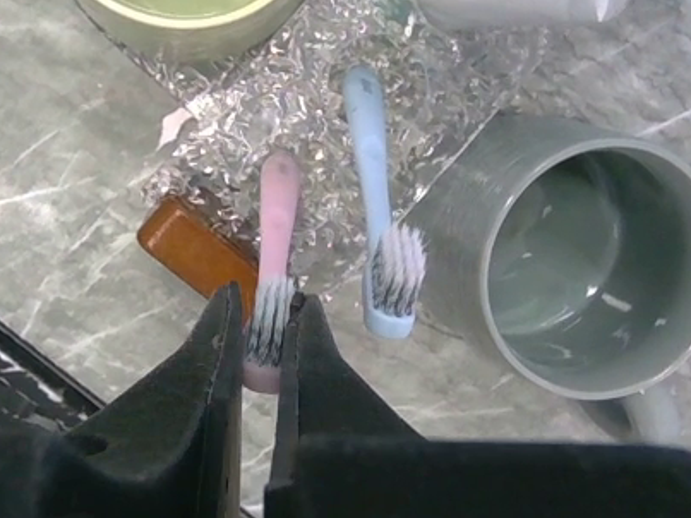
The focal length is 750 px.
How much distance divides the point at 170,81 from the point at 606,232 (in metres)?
0.204

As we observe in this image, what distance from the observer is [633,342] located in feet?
0.962

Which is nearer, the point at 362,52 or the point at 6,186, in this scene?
the point at 362,52

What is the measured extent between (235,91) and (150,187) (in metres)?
0.085

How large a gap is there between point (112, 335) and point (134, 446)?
0.865 feet

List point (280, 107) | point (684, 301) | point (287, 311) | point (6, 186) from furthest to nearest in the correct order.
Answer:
1. point (6, 186)
2. point (684, 301)
3. point (280, 107)
4. point (287, 311)

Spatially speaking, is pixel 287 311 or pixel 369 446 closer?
pixel 369 446

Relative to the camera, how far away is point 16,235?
0.308m

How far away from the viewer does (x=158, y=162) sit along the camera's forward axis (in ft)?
1.024

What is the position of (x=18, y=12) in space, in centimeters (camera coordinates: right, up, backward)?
(-13.4, 10.0, -28.9)

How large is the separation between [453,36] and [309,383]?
0.190 m

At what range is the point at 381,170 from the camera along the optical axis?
0.704 feet

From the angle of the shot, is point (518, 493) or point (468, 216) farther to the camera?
point (468, 216)

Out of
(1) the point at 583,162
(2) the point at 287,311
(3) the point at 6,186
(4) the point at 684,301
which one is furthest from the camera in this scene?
(1) the point at 583,162

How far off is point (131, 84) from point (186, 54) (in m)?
0.052

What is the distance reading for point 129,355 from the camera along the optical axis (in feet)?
1.076

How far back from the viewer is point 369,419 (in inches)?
3.35

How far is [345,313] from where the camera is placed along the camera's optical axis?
0.340 meters

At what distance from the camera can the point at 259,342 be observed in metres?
0.118

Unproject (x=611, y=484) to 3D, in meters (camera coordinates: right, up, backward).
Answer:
(0.011, -0.010, -0.033)

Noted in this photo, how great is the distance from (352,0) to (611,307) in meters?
0.172

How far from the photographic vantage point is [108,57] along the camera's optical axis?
299 mm

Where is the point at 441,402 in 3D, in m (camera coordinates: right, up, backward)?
(0.044, -0.067, -0.359)
